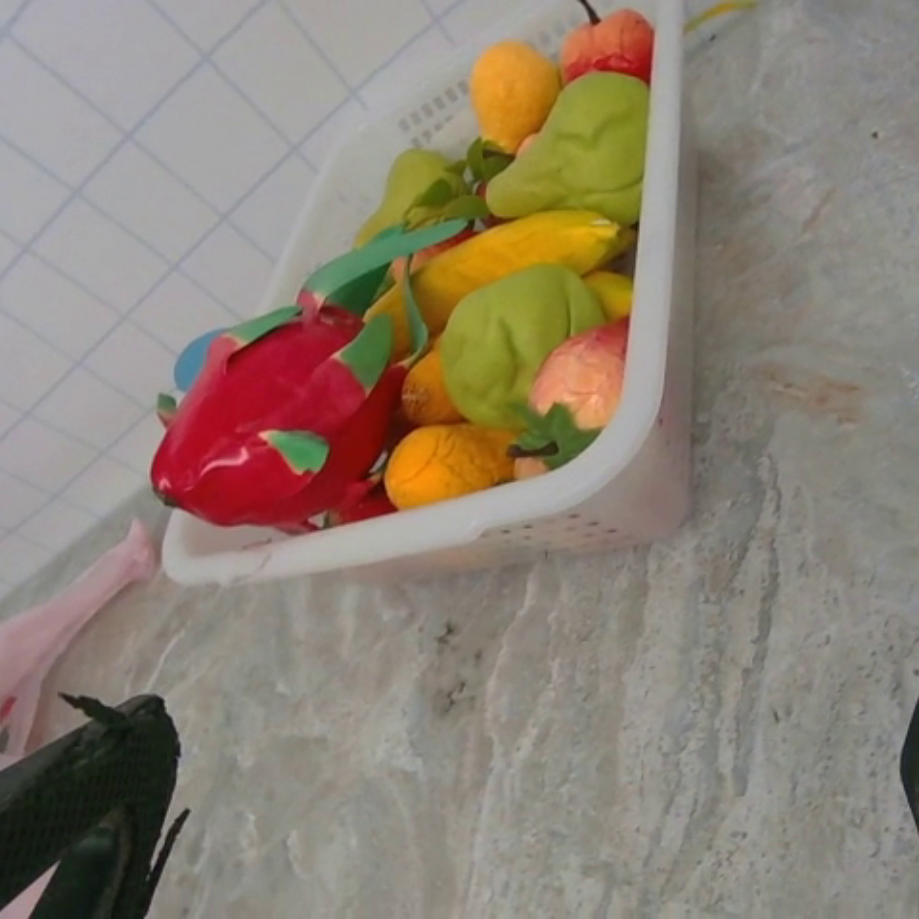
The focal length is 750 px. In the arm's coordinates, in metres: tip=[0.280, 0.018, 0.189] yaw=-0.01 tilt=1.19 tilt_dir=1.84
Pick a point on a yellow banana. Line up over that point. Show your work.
Yellow banana: at (514, 249)
Spot straight below the gripper: (903, 896)
Gap right in the picture: about -0.080 m
Gap up in the picture: about 0.264 m
Picture right, in the arm's axes = (cos(yaw), sin(yaw)) = (cos(-0.01), sin(-0.01)) = (1.000, -0.010)
Picture up, in the arm's axes = (-sin(yaw), cos(yaw)) = (0.010, 1.000)
Move = gap right * picture right + gap up * picture up = -0.080 * (1.000, -0.010) + 0.264 * (0.010, 1.000) = (-0.077, 0.265) m
New position = tip + move = (0.280, 0.018) + (-0.077, 0.265) = (0.203, 0.283) m
Distance to move = sqrt((-0.077)^2 + 0.265^2) = 0.276 m
Lined up to begin with (within 0.02 m)? 0.276 >= 0.02, so no
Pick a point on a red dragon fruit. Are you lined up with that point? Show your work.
Red dragon fruit: at (268, 431)
Spot straight below the gripper: (903, 896)
Gap right in the picture: about -0.168 m
Gap up in the picture: about 0.164 m
Picture right, in the arm's axes = (cos(yaw), sin(yaw)) = (cos(-0.01), sin(-0.01)) = (1.000, -0.010)
Picture up, in the arm's axes = (-sin(yaw), cos(yaw)) = (0.010, 1.000)
Move = gap right * picture right + gap up * picture up = -0.168 * (1.000, -0.010) + 0.164 * (0.010, 1.000) = (-0.166, 0.166) m
New position = tip + move = (0.280, 0.018) + (-0.166, 0.166) = (0.114, 0.184) m
Distance to move = sqrt((-0.166)^2 + 0.166^2) = 0.235 m
Lined up (within 0.02 m)? 0.235 >= 0.02, so no
